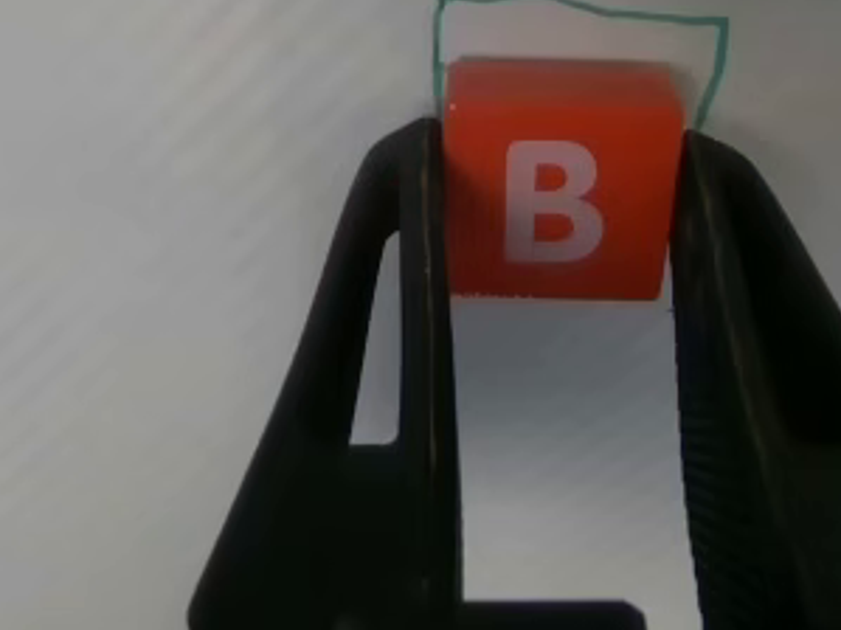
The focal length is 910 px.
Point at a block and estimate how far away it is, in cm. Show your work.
Pixel: (561, 136)
Edge pixels: (447, 177), (672, 182)
Size in pixels = sqrt((672 - 447)^2 + (182 - 177)^2) = 225 px
Actual size: about 2.9 cm
Depth = focal length * actual size / size in pixels = 910 * 2.9 / 225 = 11.7 cm
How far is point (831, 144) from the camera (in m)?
0.133
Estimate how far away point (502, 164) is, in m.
0.116
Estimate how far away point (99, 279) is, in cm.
14.6
